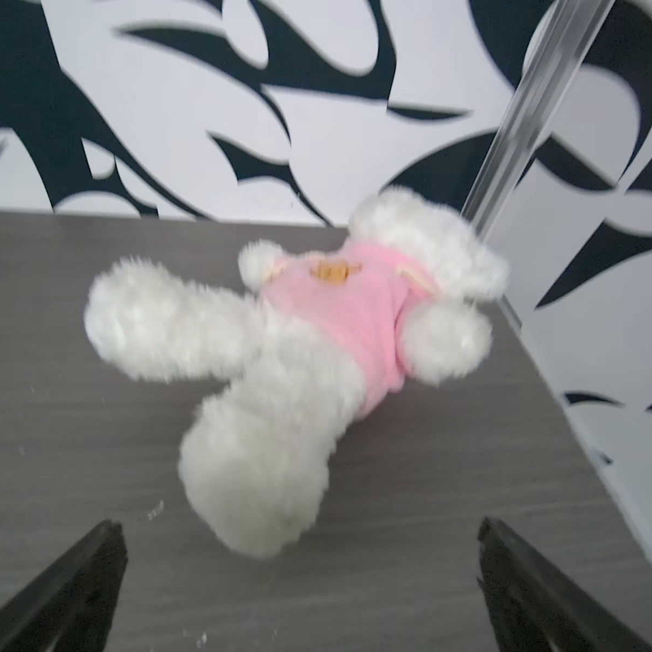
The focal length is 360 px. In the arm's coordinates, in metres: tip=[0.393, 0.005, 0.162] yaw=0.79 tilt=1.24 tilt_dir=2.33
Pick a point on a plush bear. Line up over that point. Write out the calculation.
Plush bear: pixel (286, 361)
Where the gripper would land: (288, 628)
Error right in the image: about -0.010 m
Error up in the image: about 0.098 m
Image right, in the arm's axes = (cos(yaw), sin(yaw)) = (cos(0.79), sin(0.79)) = (0.704, 0.710)
Image up, in the arm's axes = (-sin(yaw), cos(yaw)) = (-0.710, 0.704)
Move = error right * image right + error up * image up = -0.010 * (0.704, 0.710) + 0.098 * (-0.710, 0.704) = (-0.077, 0.062) m
New position = tip + move = (0.393, 0.005) + (-0.077, 0.062) = (0.316, 0.067) m
Distance to move = sqrt((-0.077)^2 + 0.062^2) = 0.099 m
Already lined up (within 0.02 m)? 0.099 >= 0.02, so no
